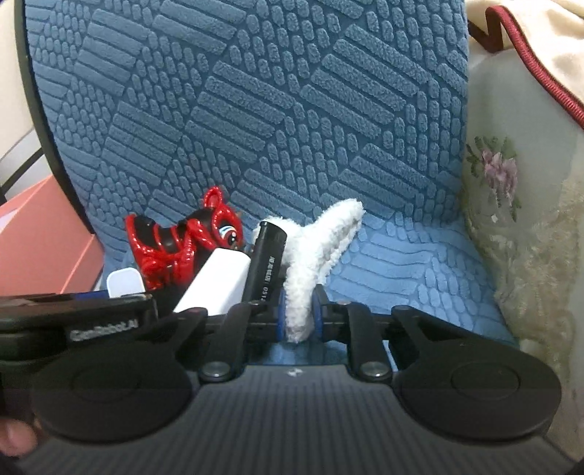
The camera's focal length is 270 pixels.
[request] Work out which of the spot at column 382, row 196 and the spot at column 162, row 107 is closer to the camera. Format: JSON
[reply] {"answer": "spot at column 162, row 107"}
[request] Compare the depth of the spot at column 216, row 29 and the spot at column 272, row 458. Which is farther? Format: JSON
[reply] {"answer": "spot at column 216, row 29"}
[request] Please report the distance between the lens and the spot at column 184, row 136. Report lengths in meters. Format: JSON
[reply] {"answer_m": 0.19}
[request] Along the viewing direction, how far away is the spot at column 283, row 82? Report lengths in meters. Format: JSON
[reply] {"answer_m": 0.17}
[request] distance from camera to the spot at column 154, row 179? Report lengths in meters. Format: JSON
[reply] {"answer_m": 0.22}
